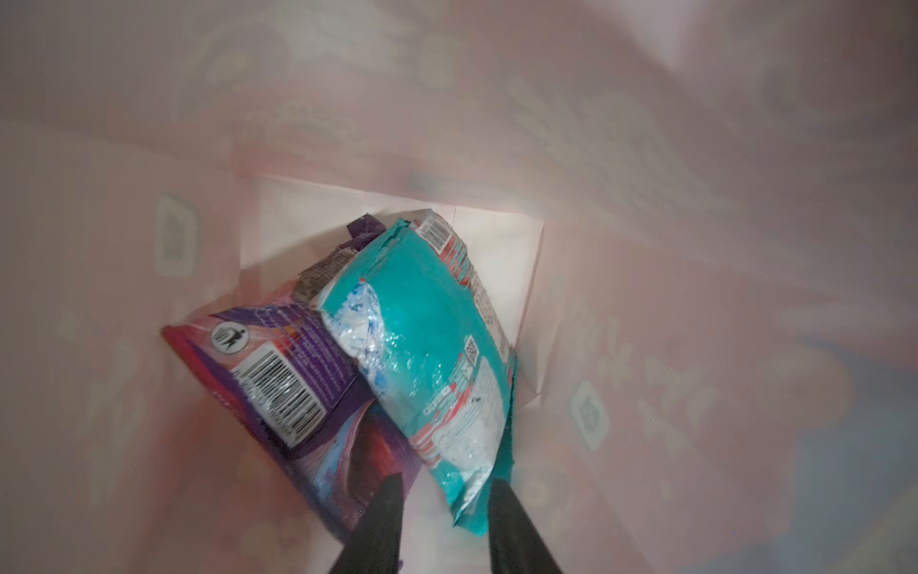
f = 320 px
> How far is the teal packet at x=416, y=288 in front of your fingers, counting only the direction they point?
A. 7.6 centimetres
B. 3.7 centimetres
A
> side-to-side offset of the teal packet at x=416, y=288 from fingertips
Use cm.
Left 1.4 centimetres.
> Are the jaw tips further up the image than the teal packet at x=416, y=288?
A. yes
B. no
B
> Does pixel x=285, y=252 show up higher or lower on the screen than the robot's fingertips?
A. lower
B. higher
B
